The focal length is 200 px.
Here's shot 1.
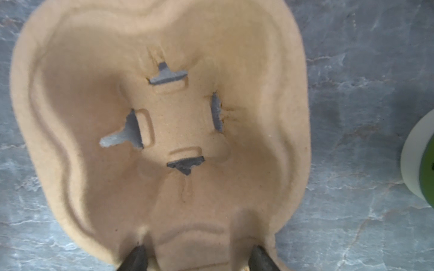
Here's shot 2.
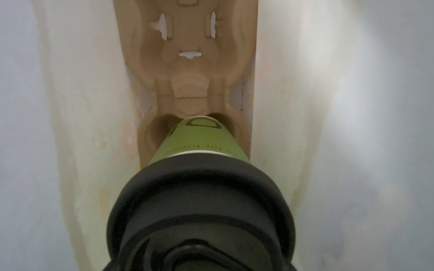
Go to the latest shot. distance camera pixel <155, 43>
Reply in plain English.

The distance from the camera to pixel <155, 43> is 7.2 inches.

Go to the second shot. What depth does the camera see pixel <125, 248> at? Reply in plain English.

Pixel <125, 248> appears at a camera distance of 2.7 inches.

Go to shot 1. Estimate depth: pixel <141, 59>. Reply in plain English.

Measured from the camera, pixel <141, 59> is 3.5 inches away.

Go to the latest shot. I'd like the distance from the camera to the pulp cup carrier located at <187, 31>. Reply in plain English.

Looking through the camera, the pulp cup carrier located at <187, 31> is about 7.4 inches away.

